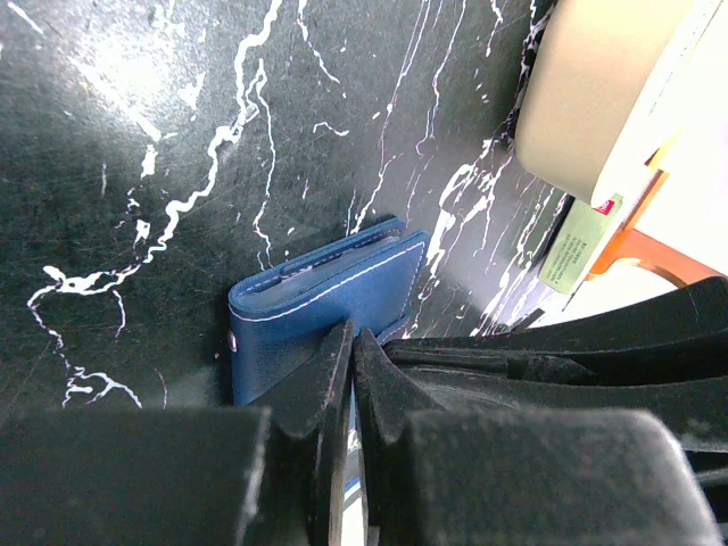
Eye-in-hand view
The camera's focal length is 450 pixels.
<question>Need the closer of the surface at [488, 516] and the surface at [578, 56] to the camera.</question>
<answer>The surface at [488, 516].</answer>
<question>From where this photo was taken, how far away is the surface at [91, 140]?</question>
<answer>7.4 centimetres.</answer>
<question>Tell me the distance between the camera and the surface at [42, 394].</question>
<answer>9.6 centimetres.</answer>
<question>How far does the surface at [348, 283] lie from the point of view of this shot?</question>
<answer>13.3 centimetres.</answer>
<question>What distance separates the surface at [197, 237] from the camera?</question>
<answer>10.2 centimetres.</answer>
<question>how far away is the surface at [386, 159] from the camera in this shot</question>
<answer>13.9 centimetres.</answer>
